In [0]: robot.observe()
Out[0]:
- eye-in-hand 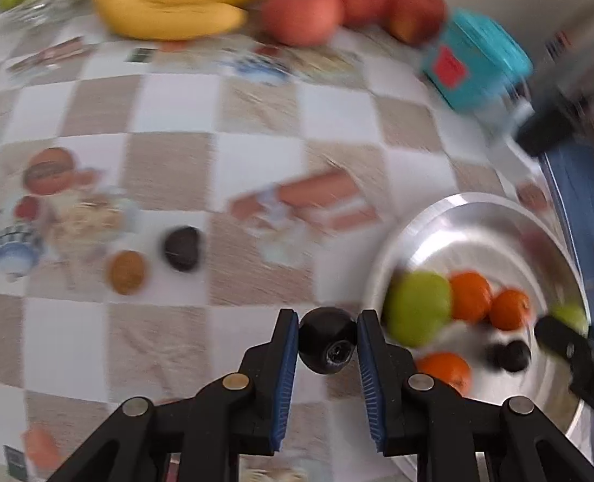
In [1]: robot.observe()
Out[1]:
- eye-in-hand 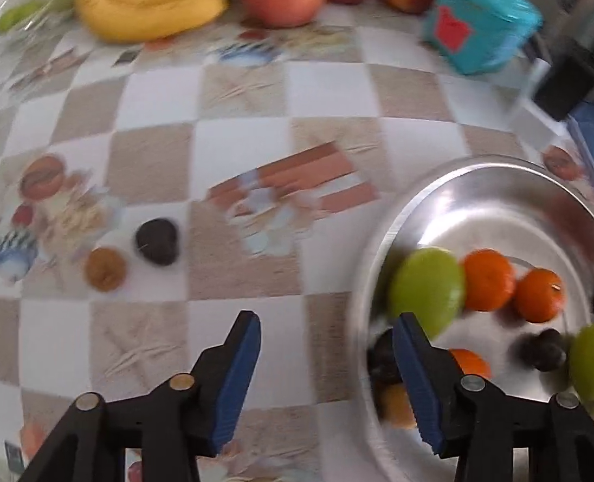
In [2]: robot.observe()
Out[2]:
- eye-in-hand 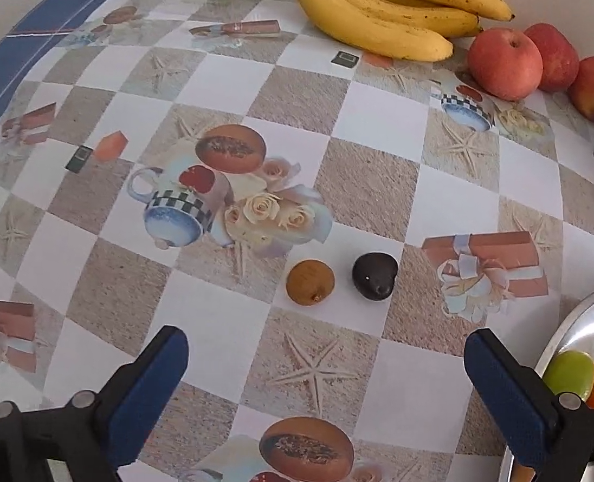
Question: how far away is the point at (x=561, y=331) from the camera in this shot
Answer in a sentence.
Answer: I'd say 0.148 metres.

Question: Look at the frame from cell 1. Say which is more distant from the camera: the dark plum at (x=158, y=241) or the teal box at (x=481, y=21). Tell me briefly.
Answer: Probably the teal box.

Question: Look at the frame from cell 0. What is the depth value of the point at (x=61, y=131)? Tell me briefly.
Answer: Depth: 0.205 metres.

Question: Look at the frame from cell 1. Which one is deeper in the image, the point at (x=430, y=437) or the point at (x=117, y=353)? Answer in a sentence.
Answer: The farther one is the point at (x=117, y=353).

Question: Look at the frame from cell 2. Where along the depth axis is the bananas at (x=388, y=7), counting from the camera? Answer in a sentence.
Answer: It's about 0.251 metres away.

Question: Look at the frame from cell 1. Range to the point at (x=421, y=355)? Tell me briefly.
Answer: Close to 0.088 metres.

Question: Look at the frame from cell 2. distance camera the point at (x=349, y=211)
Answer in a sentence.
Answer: It's about 0.210 metres away.

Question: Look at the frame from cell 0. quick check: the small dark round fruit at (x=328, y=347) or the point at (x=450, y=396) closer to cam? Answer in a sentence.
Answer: The closer one is the point at (x=450, y=396).

